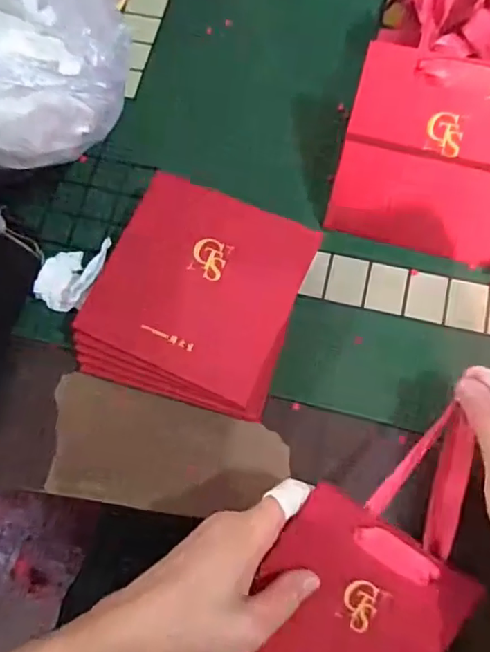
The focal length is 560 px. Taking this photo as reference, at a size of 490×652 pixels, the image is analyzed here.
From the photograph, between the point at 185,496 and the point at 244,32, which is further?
the point at 244,32

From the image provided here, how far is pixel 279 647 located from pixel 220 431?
0.143 m

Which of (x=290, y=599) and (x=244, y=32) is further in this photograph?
(x=244, y=32)

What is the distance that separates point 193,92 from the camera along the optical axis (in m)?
0.492

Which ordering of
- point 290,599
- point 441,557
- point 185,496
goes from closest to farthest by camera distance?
point 290,599
point 441,557
point 185,496

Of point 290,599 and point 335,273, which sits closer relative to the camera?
point 290,599

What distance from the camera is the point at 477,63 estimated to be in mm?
393

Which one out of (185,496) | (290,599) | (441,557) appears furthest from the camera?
(185,496)

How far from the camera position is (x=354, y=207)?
1.432 ft

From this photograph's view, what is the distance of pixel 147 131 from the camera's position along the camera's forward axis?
48.5 cm

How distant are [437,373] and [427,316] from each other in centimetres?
4.7

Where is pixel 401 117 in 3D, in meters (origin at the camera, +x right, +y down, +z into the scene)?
(0.115, -0.155, 0.411)

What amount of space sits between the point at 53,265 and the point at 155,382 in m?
0.128

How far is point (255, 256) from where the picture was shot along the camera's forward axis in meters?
0.410

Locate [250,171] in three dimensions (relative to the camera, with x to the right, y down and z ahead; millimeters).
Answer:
(4, -134, 475)

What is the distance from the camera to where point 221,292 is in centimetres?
40.6

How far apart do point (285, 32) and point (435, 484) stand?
409mm

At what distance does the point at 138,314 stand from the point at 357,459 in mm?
188

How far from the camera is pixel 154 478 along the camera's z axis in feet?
1.341

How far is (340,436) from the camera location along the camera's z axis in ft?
1.315

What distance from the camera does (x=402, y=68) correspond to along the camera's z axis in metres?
0.400

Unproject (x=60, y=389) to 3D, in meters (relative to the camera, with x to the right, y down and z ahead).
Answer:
(-0.141, 0.047, 0.421)

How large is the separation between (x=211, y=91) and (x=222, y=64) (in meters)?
0.029
